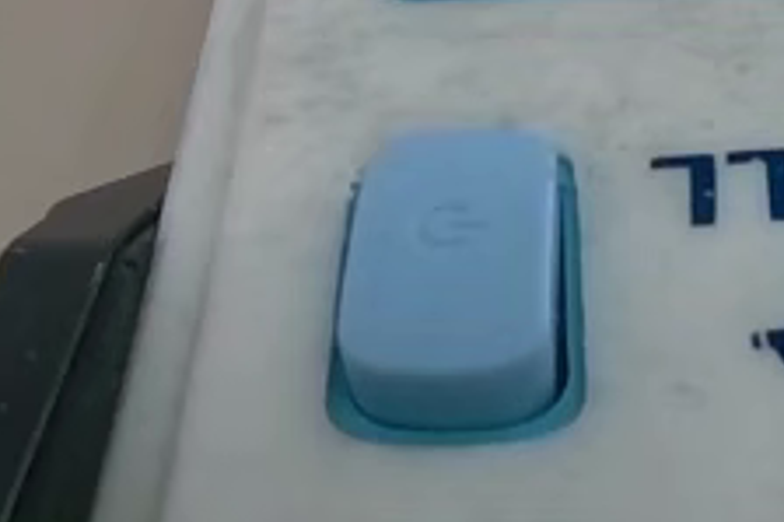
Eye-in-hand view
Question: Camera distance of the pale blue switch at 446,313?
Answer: About 6.4cm.

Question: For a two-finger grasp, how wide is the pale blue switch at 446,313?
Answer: The pale blue switch at 446,313: about 1.0cm.

